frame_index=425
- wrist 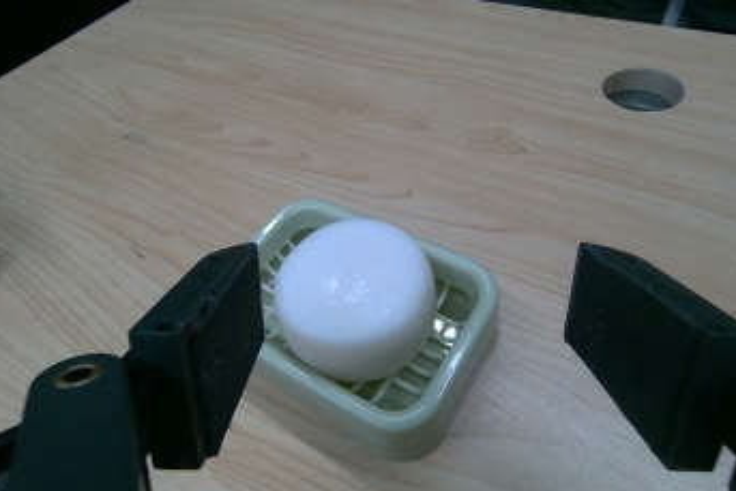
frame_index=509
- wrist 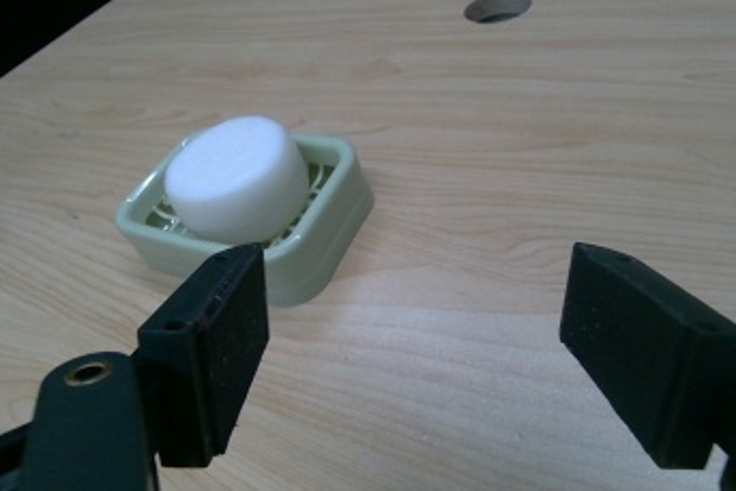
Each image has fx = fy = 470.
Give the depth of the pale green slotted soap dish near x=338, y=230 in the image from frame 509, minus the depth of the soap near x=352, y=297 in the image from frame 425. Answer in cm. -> 4.3 centimetres
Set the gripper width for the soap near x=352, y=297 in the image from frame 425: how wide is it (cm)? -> 6.6 centimetres
